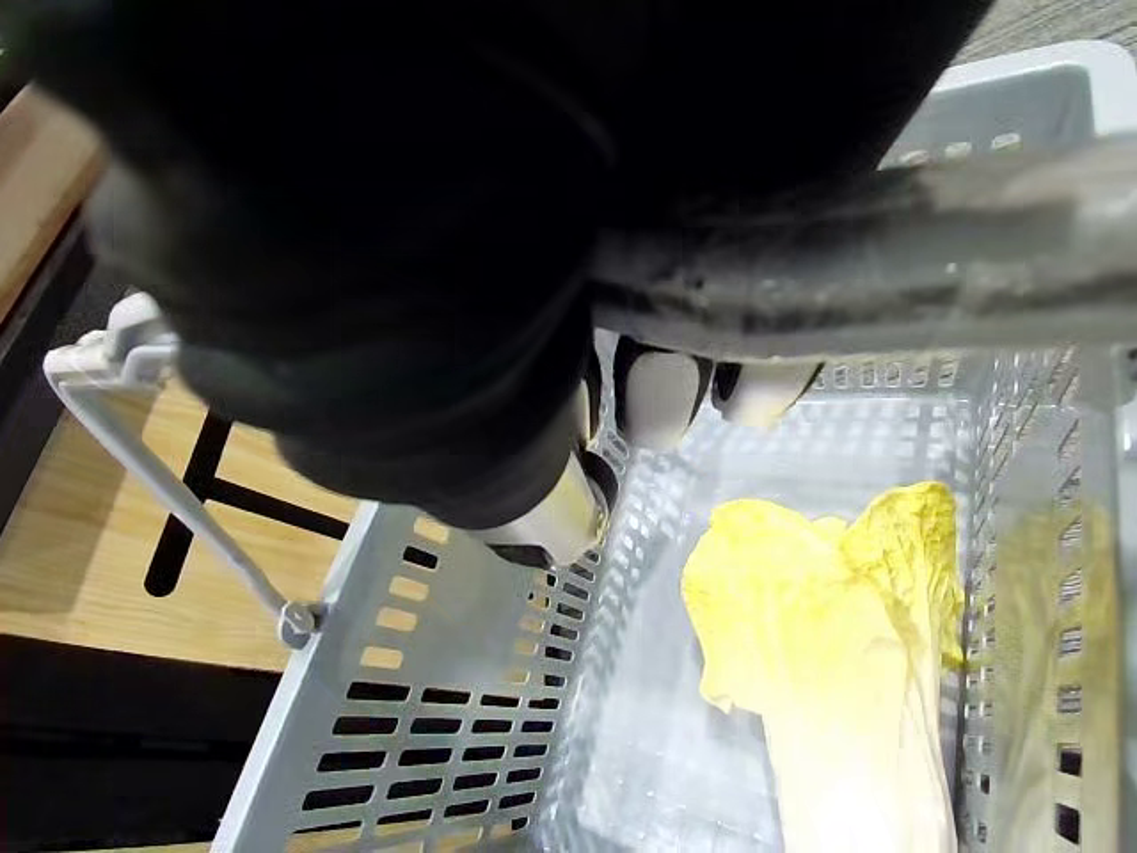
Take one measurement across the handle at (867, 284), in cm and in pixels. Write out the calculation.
Real size ~ 1.7 cm
Edges: (862, 179), (871, 353)
Size in pixels = sqrt((871 - 862)**2 + (353 - 179)**2) = 174 px
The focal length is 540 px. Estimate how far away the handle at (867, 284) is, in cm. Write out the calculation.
Depth = focal length * real size / size in pixels = 540 * 1.7 / 174 = 5.3 cm
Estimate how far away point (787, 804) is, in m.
0.232
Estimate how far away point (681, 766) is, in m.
0.287
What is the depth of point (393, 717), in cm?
22.4
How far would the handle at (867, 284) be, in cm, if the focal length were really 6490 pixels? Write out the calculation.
Depth = focal length * real size / size in pixels = 6490 * 1.7 / 174 = 63.4 cm
